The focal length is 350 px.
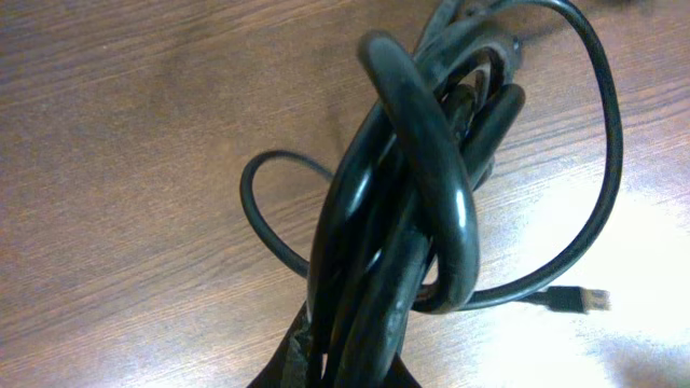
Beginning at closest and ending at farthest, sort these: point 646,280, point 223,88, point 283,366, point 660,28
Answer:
point 283,366, point 223,88, point 660,28, point 646,280

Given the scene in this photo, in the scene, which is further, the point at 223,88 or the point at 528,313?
the point at 528,313

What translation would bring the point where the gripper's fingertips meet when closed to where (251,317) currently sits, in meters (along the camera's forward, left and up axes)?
(0.189, 0.076, -0.066)

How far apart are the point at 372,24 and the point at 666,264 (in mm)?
337

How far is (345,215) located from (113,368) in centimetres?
31.1

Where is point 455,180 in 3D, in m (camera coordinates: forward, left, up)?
(0.060, -0.019, 0.002)

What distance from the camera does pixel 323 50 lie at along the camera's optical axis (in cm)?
26.8

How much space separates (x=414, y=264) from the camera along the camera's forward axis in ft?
0.211

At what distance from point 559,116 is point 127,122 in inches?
13.50

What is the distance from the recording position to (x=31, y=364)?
0.272 m

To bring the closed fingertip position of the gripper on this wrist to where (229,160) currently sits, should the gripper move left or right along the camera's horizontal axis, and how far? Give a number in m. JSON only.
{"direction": "left", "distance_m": 0.089}

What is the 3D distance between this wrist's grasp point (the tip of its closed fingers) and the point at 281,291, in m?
0.200

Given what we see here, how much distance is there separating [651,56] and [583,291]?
0.685 ft

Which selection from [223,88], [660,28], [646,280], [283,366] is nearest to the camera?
[283,366]

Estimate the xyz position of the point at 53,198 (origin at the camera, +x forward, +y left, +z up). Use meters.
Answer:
(0.261, 0.221, -0.003)

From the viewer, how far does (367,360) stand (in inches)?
2.40

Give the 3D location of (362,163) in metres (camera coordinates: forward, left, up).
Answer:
(0.067, -0.003, 0.006)

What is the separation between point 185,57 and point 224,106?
0.045 meters

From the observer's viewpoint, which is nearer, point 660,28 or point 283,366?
point 283,366

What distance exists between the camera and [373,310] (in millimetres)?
64

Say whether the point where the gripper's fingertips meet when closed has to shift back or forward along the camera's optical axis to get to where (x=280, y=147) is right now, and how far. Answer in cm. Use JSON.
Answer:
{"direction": "forward", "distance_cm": 17.7}

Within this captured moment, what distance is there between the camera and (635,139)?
11.75 inches

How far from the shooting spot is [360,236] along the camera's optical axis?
0.070 m

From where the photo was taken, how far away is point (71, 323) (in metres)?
0.271

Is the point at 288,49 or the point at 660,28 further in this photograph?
the point at 660,28

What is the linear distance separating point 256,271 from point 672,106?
37.9 centimetres

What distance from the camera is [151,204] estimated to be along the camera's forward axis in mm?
268
